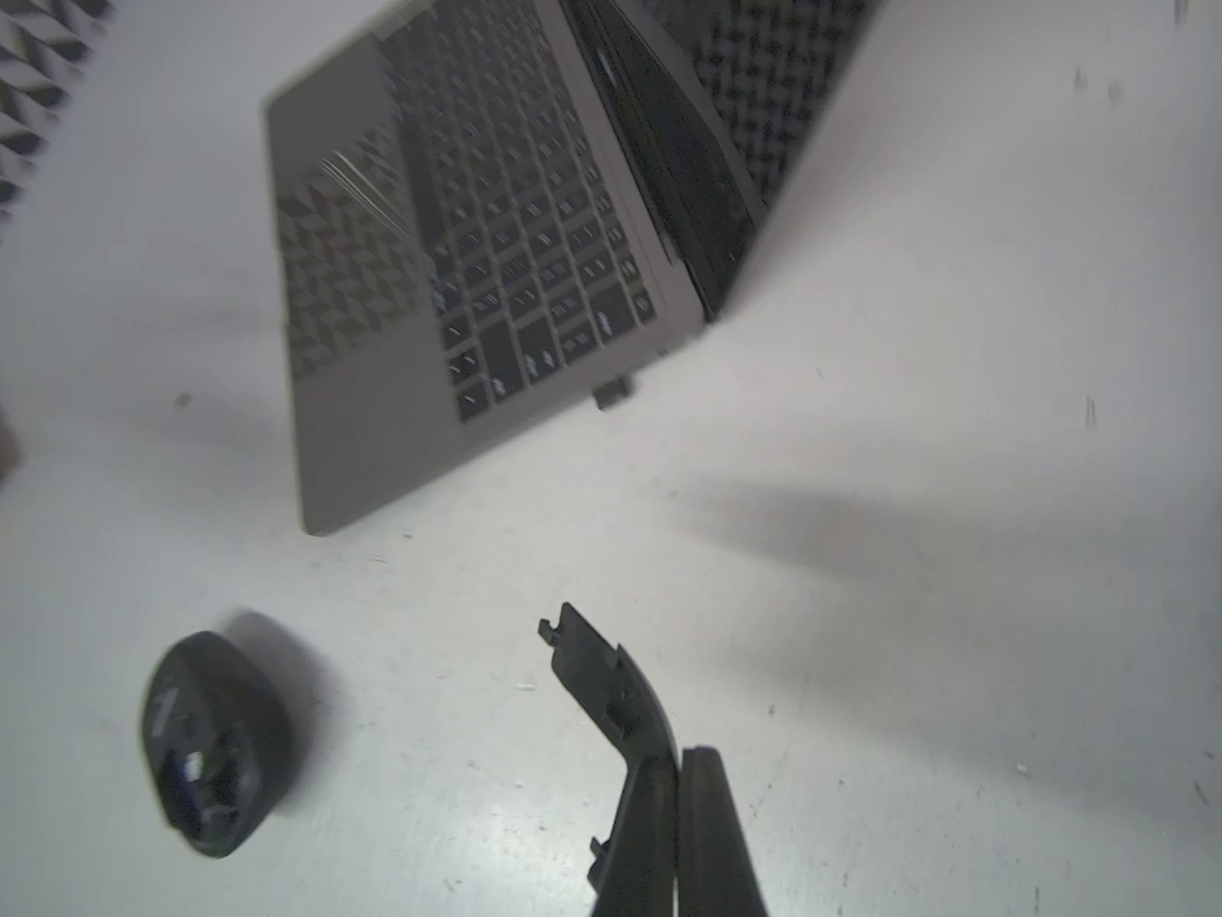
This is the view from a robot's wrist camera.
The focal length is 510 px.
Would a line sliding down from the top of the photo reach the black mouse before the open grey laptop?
no
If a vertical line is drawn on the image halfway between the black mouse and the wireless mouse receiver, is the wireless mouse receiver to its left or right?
right
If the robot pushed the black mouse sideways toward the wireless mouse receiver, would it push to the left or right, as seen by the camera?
right
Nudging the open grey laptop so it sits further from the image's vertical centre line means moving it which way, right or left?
left
